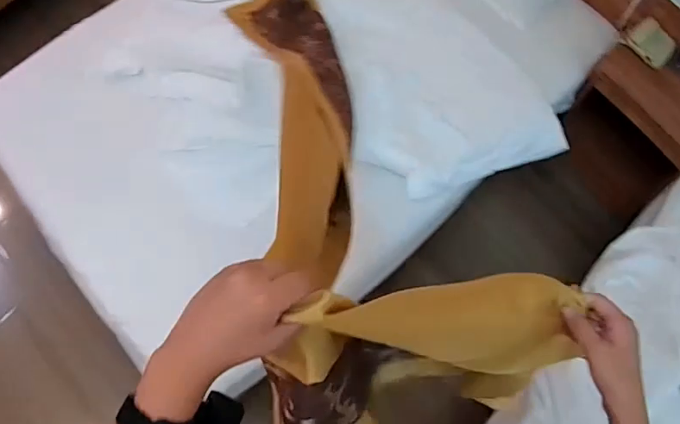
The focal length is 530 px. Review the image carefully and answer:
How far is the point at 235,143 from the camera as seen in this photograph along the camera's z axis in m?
1.237

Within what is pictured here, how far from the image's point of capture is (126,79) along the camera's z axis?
1.281 metres

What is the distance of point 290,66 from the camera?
3.132 ft

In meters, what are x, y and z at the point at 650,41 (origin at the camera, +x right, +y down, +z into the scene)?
(1.053, -0.634, 1.520)

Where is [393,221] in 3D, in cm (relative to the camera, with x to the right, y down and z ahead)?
(12.1, 2.0, 121.4)

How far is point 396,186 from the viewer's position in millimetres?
1220

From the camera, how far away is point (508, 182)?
156.7cm

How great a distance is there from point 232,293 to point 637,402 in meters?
0.381

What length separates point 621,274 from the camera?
1.223 meters

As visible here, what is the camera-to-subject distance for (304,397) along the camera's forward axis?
512mm

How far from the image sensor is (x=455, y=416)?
1.343m

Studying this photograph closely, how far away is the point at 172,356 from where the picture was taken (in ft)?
1.181

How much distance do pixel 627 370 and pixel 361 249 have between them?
81.8 centimetres

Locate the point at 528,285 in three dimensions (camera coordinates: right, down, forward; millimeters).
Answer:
(176, 62, 469)
